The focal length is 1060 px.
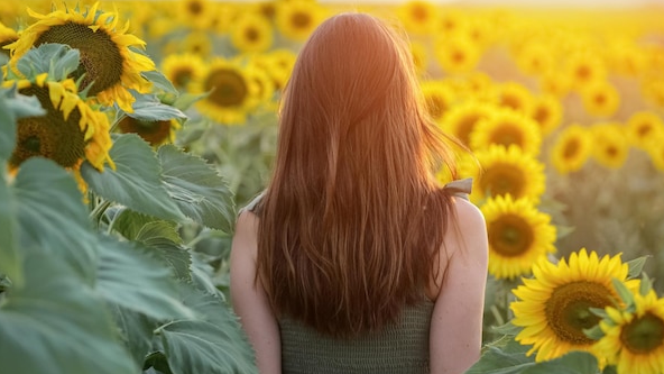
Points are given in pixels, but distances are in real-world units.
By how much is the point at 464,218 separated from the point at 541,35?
28.4 feet

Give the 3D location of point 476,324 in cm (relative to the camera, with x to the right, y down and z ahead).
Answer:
(28, 26, 203)

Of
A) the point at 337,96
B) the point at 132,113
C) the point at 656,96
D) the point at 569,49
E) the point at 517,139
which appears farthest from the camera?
the point at 569,49

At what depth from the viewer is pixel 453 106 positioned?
4870 mm

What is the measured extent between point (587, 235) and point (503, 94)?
0.88 m

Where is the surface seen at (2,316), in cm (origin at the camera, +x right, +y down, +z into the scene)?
(-33, 13, 106)

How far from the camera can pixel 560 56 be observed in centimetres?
936

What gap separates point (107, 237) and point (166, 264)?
421mm

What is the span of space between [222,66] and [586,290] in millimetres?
3706

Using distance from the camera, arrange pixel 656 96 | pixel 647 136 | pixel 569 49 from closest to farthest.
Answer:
pixel 647 136 < pixel 656 96 < pixel 569 49

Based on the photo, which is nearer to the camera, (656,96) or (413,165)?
(413,165)

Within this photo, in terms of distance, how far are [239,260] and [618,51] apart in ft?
24.9

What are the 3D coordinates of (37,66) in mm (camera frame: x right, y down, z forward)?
(-433, -176, 1557)

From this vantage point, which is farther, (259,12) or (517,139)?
(259,12)

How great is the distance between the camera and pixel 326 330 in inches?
81.7

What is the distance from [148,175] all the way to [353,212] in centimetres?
66

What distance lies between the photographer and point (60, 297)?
3.41 feet

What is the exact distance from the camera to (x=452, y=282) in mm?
2022

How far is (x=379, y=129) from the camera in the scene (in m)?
2.06

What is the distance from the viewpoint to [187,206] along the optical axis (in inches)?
67.2

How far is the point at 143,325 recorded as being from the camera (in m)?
1.44

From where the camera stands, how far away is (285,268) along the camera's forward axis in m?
2.04

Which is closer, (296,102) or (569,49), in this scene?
(296,102)
